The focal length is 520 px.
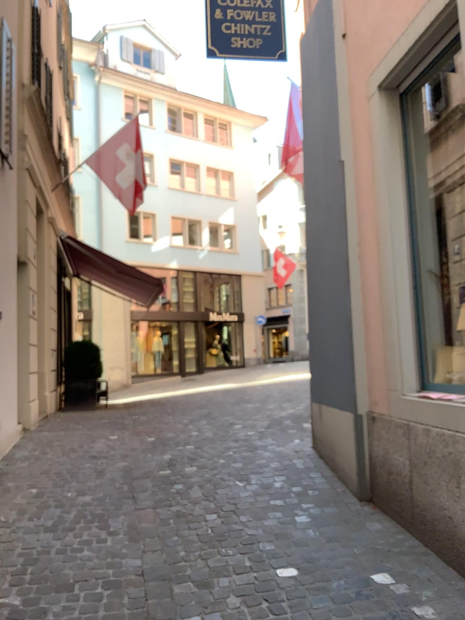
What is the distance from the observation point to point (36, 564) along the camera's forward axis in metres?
2.81

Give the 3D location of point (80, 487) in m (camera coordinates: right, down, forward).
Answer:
(-1.17, 1.36, 3.98)

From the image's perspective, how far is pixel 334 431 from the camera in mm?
4238

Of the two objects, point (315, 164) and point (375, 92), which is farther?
point (315, 164)

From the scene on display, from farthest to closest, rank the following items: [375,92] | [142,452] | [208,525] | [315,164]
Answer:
[142,452] > [315,164] > [375,92] > [208,525]

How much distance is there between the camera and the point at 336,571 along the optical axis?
8.79 ft

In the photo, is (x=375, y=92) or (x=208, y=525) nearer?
(x=208, y=525)

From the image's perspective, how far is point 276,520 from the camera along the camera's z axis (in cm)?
333

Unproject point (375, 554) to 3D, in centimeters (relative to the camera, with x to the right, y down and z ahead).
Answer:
(77, 134, 284)

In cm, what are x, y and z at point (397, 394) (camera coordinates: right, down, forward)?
(103, 54, 328)

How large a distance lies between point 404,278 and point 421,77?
1.26 m

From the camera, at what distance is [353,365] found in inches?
151

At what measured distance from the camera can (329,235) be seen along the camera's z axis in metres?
4.24

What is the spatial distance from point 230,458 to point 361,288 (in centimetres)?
195

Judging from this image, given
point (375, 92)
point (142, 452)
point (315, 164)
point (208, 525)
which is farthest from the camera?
point (142, 452)

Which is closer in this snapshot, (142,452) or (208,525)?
(208,525)

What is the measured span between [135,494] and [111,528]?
0.58 metres

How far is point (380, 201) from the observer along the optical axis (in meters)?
3.47

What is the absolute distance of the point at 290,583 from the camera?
8.50 feet

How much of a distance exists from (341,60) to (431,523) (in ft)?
10.7

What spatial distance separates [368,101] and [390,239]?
102 centimetres

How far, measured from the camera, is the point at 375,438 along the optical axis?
357 cm

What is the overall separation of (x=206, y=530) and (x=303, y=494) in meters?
0.86
